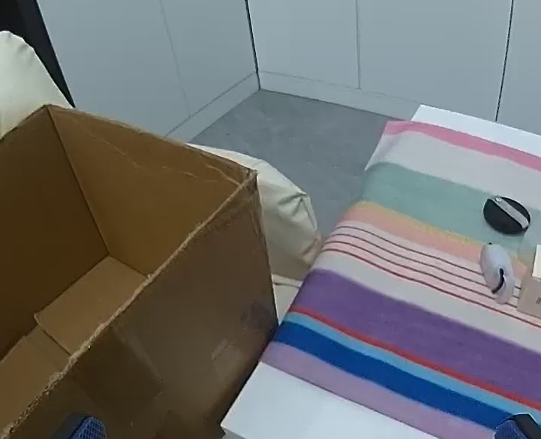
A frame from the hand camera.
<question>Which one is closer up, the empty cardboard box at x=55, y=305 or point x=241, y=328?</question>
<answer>The nearer one is point x=241, y=328.</answer>
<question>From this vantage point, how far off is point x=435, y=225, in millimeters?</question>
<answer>Depth: 473 mm.</answer>
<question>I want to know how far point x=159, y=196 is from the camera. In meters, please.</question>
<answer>Point x=159, y=196 sits about 0.396 m away.</answer>
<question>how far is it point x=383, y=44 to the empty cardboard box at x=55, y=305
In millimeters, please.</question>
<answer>It's about 1223 mm.</answer>
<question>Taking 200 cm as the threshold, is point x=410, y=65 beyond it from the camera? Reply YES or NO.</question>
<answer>NO</answer>
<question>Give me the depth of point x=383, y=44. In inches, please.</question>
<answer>Somewhere near 52.9 in.</answer>
